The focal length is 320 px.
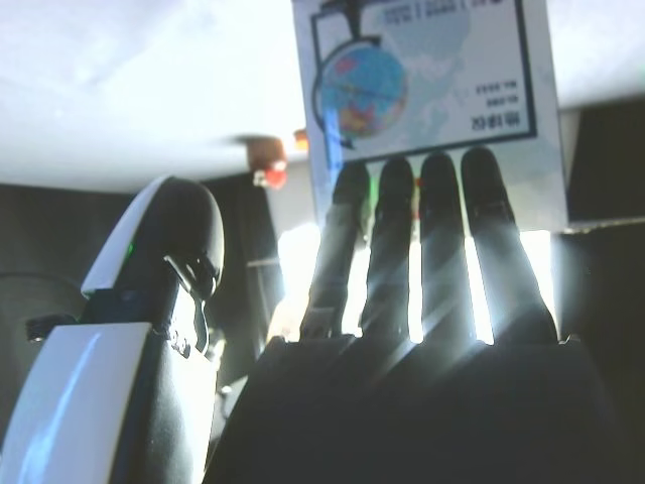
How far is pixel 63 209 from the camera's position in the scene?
71.4cm

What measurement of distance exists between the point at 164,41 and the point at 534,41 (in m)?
0.261

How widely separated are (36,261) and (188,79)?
25.43 inches

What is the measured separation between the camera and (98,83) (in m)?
0.286

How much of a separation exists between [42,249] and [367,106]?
2.705 feet

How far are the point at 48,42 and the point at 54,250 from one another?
66.0cm

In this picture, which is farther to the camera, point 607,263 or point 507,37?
point 607,263

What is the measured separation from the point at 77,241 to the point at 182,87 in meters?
0.647

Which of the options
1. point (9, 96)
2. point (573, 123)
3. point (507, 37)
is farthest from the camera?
point (573, 123)

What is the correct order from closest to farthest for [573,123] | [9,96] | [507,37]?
[507,37] → [9,96] → [573,123]

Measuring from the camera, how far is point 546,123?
17.9cm

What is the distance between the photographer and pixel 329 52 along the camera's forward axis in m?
0.204

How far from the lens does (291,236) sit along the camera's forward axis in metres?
0.828

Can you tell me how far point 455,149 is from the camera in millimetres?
189

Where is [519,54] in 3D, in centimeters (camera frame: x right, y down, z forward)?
(10.2, -11.0, 17.9)

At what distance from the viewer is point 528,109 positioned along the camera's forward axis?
18.0cm

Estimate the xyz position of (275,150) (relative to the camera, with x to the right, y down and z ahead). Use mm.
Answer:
(-119, -165, 557)

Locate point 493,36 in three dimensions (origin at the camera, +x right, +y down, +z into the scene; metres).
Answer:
(0.088, -0.122, 0.181)

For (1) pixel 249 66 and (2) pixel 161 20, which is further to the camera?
(1) pixel 249 66

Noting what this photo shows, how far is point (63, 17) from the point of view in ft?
0.643

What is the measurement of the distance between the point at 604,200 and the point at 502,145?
25.75 inches

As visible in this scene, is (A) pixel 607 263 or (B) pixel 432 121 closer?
(B) pixel 432 121

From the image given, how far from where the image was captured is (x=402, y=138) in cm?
19.6
